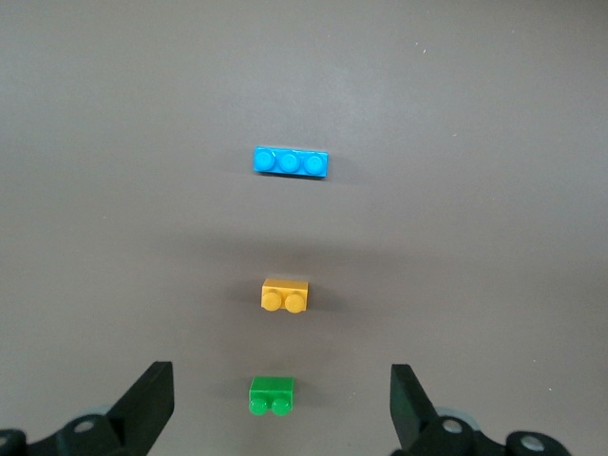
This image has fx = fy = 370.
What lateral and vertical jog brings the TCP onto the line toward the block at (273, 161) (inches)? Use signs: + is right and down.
[-1, -5]
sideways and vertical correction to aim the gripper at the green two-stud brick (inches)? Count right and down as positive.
[-2, 8]
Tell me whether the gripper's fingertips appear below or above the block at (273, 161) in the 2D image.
Below.
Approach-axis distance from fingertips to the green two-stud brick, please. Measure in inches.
14
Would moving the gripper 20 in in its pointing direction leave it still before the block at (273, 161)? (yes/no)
No.
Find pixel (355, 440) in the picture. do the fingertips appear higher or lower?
Higher.
